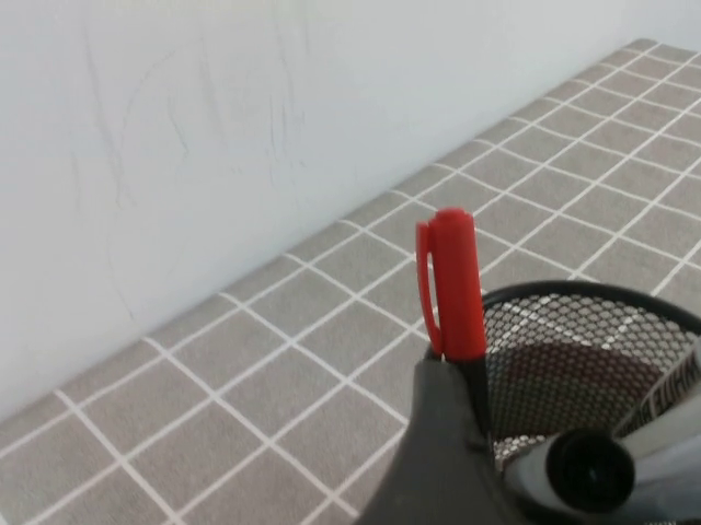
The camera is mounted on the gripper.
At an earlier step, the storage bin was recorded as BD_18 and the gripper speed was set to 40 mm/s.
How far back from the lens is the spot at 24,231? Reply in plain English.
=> In this image, the depth of the spot at 24,231 is roughly 286 mm.
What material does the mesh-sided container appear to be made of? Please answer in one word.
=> Metal
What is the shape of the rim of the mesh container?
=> Round, like a ring
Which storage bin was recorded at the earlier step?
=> Bin BD_18
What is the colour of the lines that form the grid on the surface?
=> The grid lines are white.
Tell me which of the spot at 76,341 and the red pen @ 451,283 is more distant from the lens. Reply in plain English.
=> From the camera's viewpoint, the farther of the spot at 76,341 and the red pen @ 451,283 is the spot at 76,341.
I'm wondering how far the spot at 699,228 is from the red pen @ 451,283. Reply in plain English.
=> Between the red pen @ 451,283 and the spot at 699,228, the distance is 285 mm.
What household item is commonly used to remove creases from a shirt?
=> A clothes iron
